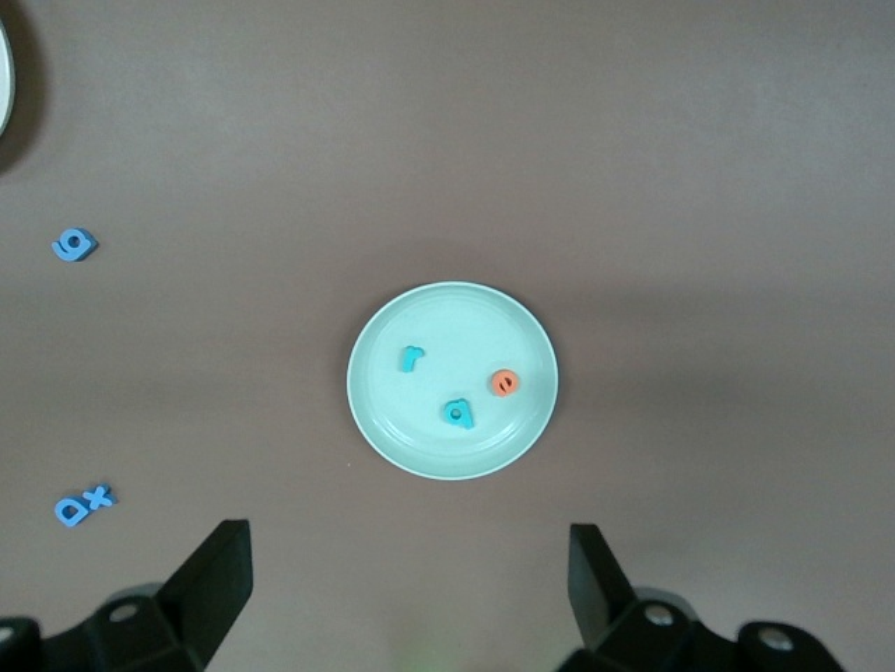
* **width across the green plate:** 20.0 cm
